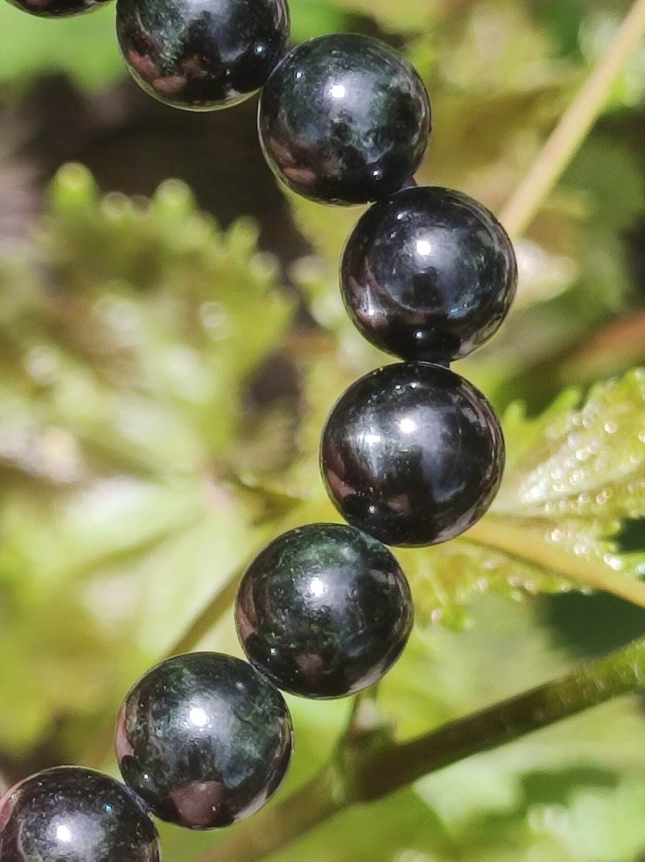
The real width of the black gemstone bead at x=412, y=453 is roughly 0.4 inches.
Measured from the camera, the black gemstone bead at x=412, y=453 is 3.3 inches away.
